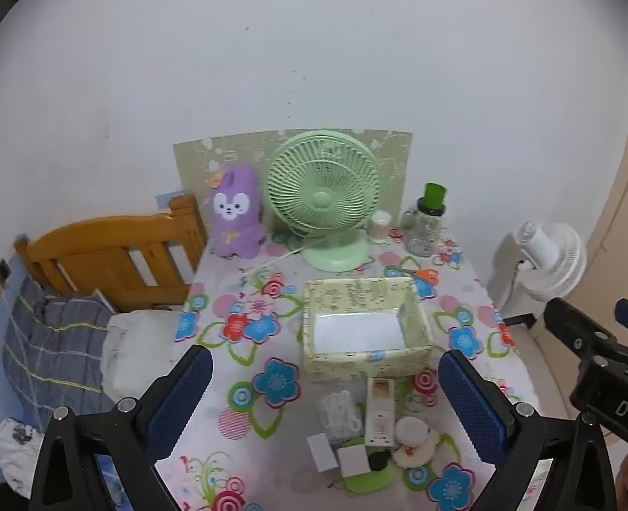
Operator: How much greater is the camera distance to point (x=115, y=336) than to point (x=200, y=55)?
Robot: 6.9 inches
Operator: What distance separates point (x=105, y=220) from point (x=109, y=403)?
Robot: 22.7 inches
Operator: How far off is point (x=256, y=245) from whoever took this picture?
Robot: 26.4 inches
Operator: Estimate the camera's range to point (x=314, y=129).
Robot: 23.3 inches
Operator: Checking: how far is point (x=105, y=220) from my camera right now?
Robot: 25.4 inches
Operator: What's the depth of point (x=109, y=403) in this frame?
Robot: 23.2 inches
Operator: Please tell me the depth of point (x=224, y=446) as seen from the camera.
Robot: 13.3 inches
